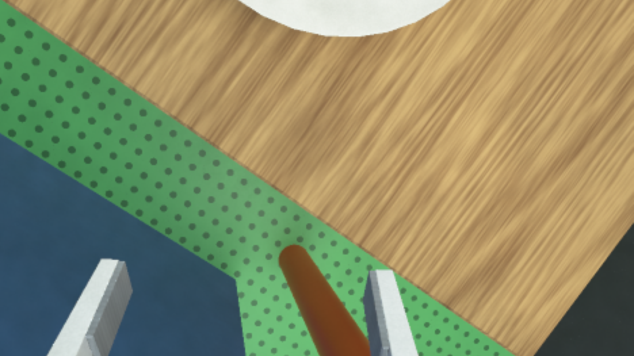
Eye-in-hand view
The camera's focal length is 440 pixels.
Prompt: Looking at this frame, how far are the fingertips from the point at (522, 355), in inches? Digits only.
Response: 11.7

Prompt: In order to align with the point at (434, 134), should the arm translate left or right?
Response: right

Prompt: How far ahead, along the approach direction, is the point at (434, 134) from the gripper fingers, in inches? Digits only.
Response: 6.8

